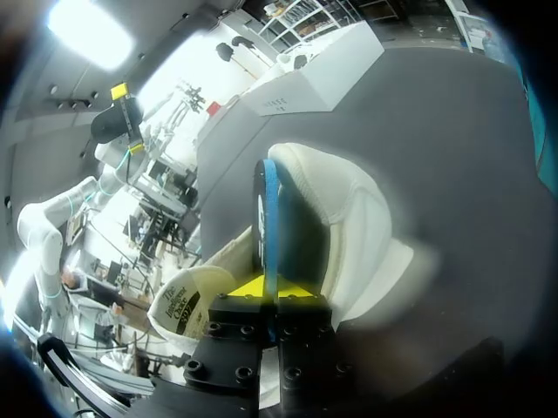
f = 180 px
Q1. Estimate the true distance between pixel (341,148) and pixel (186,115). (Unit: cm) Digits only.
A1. 428.0

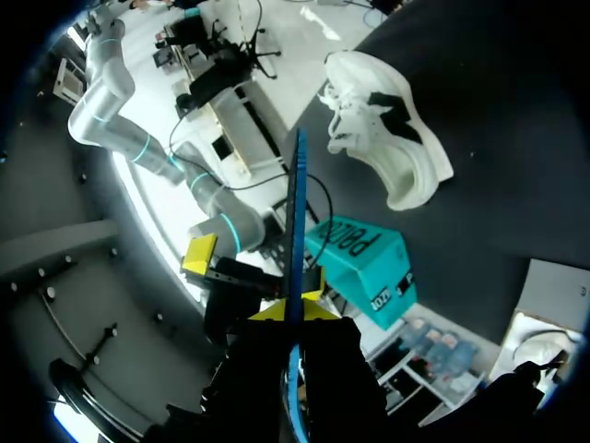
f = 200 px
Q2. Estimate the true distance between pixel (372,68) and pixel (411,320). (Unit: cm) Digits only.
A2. 312.7

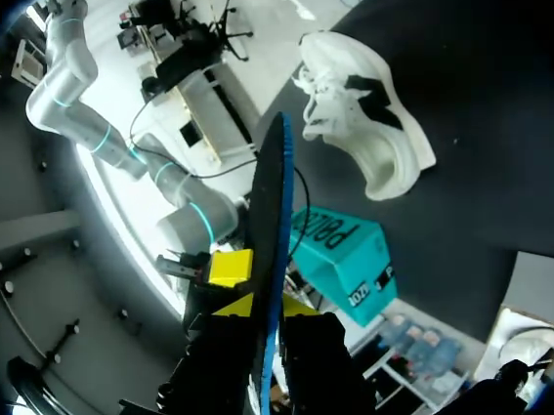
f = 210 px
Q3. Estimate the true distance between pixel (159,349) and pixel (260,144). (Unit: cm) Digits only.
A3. 363.4

